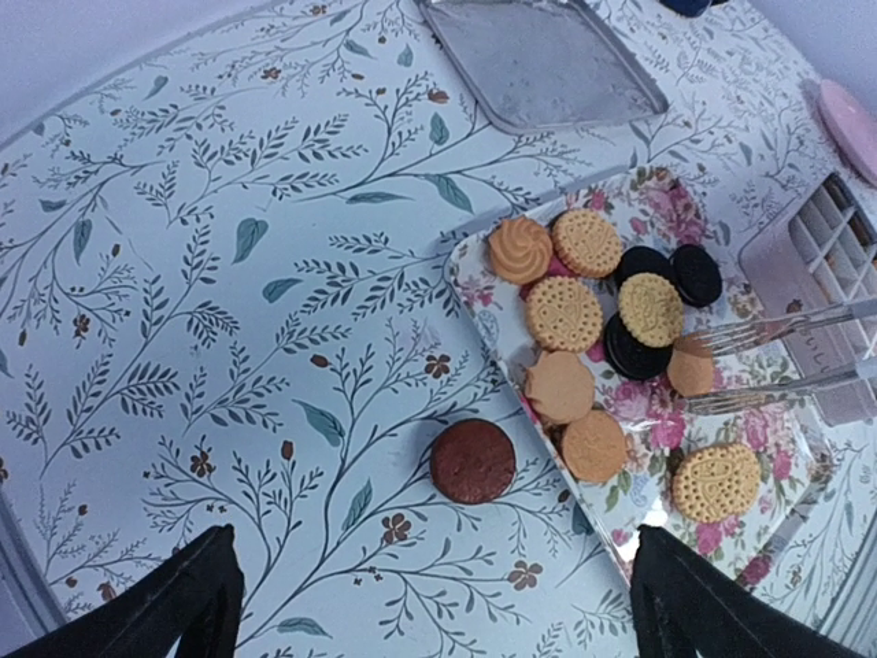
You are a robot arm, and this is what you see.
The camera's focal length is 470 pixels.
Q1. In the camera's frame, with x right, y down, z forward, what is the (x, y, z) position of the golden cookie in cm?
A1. (16.6, 3.3, 26.9)

